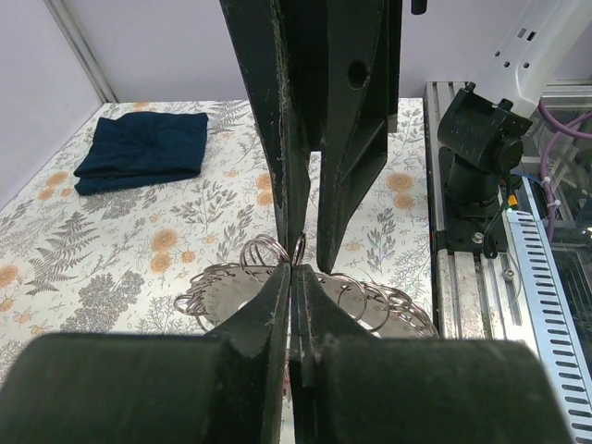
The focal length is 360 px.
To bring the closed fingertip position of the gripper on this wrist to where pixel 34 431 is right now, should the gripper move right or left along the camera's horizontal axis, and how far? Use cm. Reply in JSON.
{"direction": "left", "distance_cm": 1.7}

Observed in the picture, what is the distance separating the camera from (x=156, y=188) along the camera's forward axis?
1.962 ft

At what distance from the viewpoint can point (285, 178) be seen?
0.147 meters

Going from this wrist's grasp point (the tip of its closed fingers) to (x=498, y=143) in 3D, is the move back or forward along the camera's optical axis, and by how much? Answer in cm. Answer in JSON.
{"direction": "forward", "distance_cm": 23.6}

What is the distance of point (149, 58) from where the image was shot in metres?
0.776

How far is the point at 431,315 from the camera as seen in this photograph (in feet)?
1.299

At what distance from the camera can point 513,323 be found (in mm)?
377

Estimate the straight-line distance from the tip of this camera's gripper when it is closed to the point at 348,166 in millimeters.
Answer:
52

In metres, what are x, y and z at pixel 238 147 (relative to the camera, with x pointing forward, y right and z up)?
(0.645, -0.108, 0.142)

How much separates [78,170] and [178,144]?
0.580 ft

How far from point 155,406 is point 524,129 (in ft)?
1.512

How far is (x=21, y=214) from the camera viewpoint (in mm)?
602

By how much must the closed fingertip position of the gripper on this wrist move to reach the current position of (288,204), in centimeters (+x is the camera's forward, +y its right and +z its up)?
(0.0, -0.1, 2.8)

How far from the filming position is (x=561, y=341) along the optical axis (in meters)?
0.359

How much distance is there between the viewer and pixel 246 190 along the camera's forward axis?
0.568 metres

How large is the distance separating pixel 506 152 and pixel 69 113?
831 mm

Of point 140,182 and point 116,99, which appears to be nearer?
point 140,182

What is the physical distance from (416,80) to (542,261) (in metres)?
0.445

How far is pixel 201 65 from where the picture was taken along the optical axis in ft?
2.513

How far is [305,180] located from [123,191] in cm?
52.6

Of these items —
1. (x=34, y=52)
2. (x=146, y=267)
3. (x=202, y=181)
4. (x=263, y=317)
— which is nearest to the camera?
(x=263, y=317)

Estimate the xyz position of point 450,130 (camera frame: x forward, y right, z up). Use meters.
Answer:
(0.415, 0.177, 0.112)

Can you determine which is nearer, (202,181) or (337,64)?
(337,64)

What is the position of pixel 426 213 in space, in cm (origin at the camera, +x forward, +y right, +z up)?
(49.0, 17.5, 1.9)

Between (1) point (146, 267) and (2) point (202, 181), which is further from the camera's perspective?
(2) point (202, 181)

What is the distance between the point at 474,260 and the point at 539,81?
0.206 metres

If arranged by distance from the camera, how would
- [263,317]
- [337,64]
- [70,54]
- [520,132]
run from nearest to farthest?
[263,317]
[337,64]
[520,132]
[70,54]
